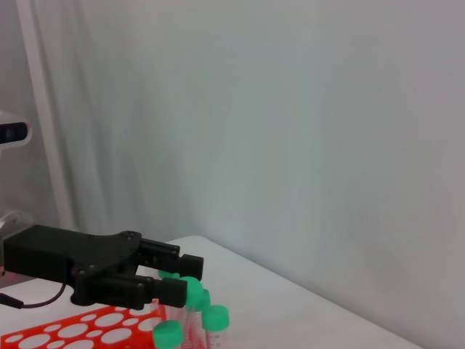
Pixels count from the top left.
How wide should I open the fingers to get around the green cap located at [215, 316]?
roughly 0.8 inches
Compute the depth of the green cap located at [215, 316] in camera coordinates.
roughly 12.7 inches
